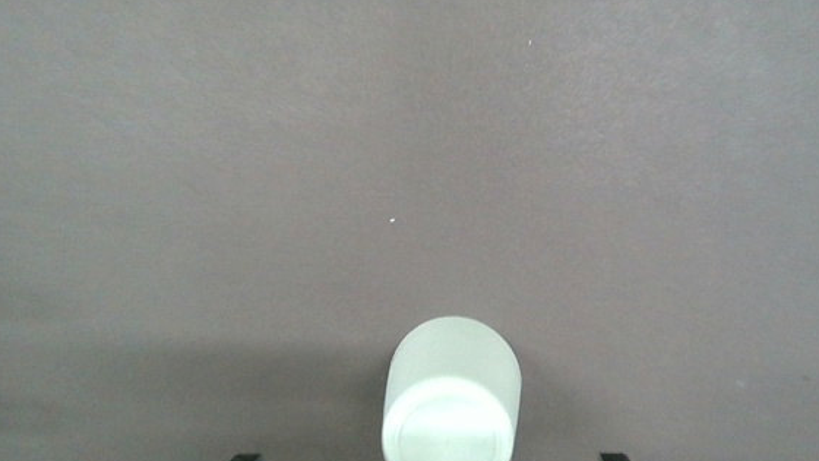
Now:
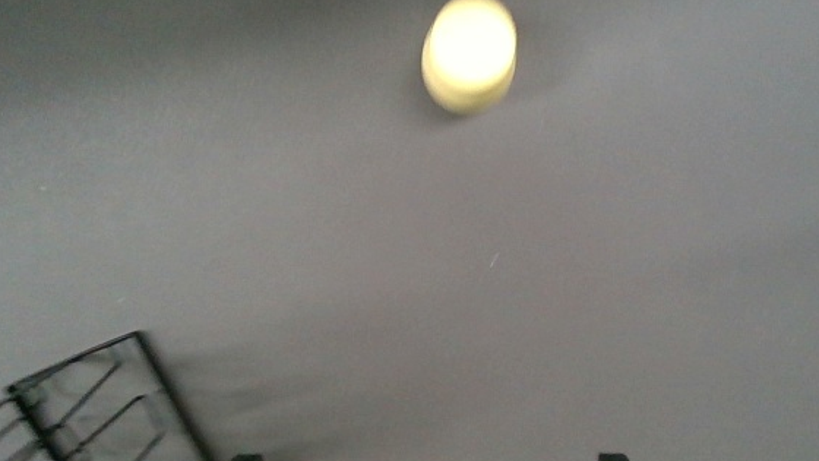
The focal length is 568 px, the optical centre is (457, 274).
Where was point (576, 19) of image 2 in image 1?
out of view
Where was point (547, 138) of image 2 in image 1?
[543, 58]
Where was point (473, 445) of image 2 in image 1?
out of view
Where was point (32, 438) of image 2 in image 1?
out of view
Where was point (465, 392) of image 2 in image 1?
[292, 406]
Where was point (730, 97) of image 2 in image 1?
out of view
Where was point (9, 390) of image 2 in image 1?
out of view
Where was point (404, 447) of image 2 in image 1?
[172, 458]
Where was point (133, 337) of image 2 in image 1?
out of view
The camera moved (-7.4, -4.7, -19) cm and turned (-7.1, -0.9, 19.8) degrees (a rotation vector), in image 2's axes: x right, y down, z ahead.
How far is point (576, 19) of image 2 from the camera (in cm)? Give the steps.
In image 1: out of view, so can't triangulate
Estimated depth ≈ 45.4 cm
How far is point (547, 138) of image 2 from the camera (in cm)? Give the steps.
In image 1: (543, 58)
Lens distortion: small
With the camera's turn undone = (543, 58) rotated by (7.1, 0.9, -19.8) degrees = (462, -46)
Disparity in y = -46 - 138 = -184 px
Pixels from centre = -46 - 274 = -320 px
Depth = (focal length * move down - pixels from centre * move ahead) / disparity = (568 * (-4.7) - (-320) * (-19)) / (-184) = (-2669.6 - 6080) / (-184) = -8749.6 / (-184) = 47.6 cm
